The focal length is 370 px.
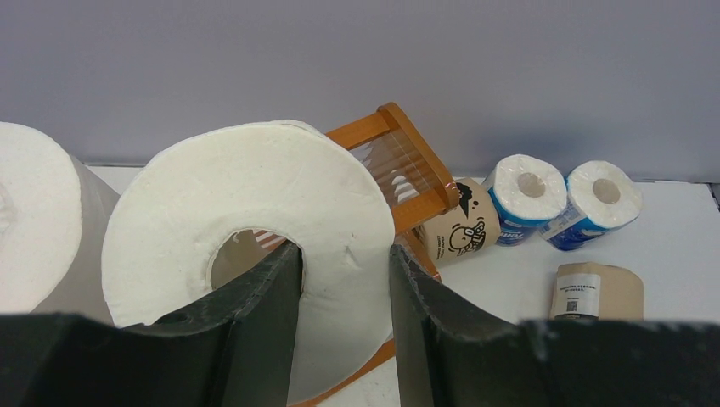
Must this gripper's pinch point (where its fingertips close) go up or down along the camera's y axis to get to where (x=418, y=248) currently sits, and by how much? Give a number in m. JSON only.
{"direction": "down", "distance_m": 0.027}

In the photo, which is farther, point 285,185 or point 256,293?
point 285,185

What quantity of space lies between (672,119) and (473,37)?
1.155 feet

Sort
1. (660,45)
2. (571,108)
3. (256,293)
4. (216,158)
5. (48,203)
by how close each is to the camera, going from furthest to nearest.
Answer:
1. (571,108)
2. (660,45)
3. (48,203)
4. (216,158)
5. (256,293)

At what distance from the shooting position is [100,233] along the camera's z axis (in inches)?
7.00

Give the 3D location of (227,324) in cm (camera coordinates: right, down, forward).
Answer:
(-2.4, 2.1, 6.7)

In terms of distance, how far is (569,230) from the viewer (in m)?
0.543

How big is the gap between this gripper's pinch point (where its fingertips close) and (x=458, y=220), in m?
0.377

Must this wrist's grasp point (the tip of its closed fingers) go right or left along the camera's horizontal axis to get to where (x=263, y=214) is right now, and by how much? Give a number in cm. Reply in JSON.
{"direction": "left", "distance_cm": 2.8}

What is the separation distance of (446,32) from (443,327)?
38.5cm

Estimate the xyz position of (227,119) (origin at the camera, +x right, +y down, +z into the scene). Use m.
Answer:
(-0.183, -0.124, 0.514)

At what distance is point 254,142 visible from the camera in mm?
127

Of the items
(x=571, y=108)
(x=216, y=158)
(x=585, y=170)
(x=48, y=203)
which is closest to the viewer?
(x=216, y=158)

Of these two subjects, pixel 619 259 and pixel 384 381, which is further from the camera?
pixel 619 259

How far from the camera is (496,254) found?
58.5cm

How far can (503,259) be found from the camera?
0.582m

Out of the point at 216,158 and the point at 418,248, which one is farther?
the point at 418,248

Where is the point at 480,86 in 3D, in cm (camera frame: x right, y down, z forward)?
(15.2, -15.1, 45.6)

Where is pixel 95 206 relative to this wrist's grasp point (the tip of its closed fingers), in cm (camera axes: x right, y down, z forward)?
(-12.3, -1.8, 2.8)

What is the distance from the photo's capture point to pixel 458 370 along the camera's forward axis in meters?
0.051

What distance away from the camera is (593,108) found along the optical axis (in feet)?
1.615

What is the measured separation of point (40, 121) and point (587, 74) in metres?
0.727

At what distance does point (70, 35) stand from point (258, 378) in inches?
18.53

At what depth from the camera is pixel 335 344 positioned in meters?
0.143

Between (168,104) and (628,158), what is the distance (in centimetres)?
71.8

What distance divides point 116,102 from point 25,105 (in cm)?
12.4

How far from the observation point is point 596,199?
0.510m
